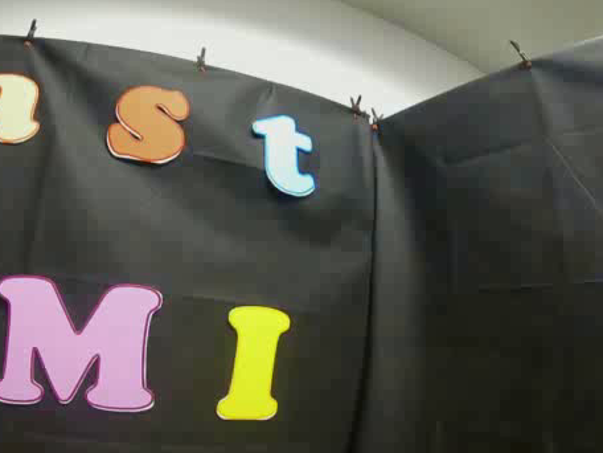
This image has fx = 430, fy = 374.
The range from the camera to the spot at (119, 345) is 82 cm.
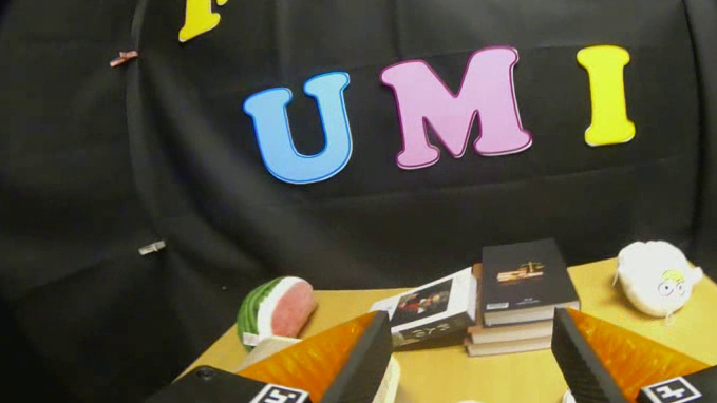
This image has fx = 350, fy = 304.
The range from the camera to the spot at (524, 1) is 67 cm.
